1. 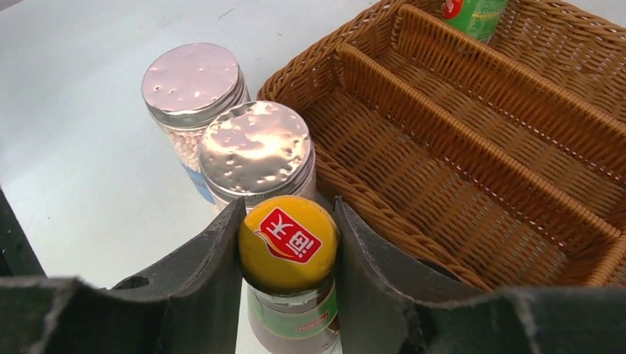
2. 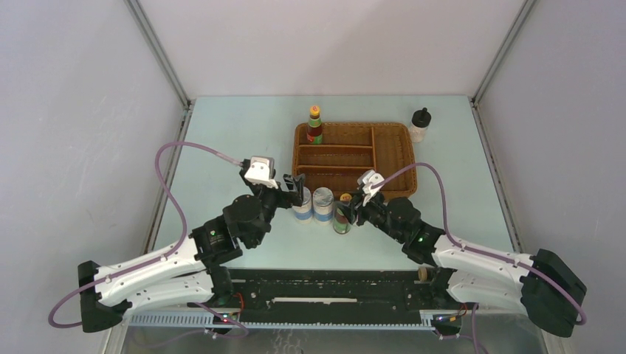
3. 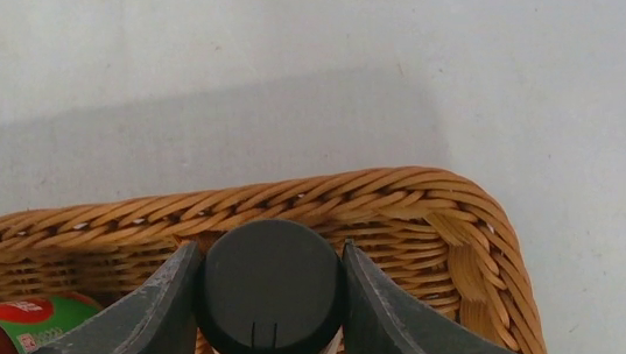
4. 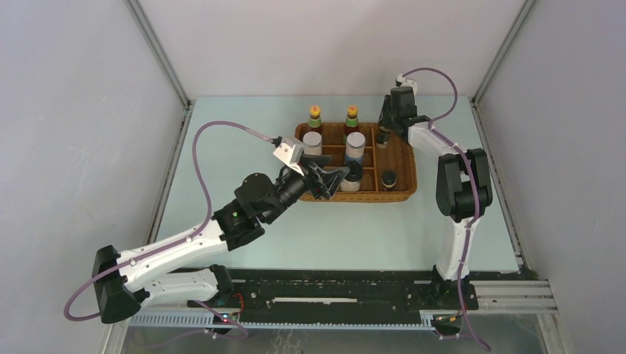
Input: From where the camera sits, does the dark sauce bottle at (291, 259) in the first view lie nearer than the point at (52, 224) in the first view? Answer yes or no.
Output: yes
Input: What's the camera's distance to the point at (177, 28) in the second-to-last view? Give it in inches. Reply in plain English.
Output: Somewhere near 10.7 inches.
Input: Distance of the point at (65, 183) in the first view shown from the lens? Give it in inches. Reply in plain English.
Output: I'd say 13.8 inches.
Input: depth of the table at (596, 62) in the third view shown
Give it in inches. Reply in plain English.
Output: The camera is 9.7 inches from the table at (596, 62) in the third view shown.
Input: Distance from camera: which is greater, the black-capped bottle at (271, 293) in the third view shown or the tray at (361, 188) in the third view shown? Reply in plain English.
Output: Farther: the tray
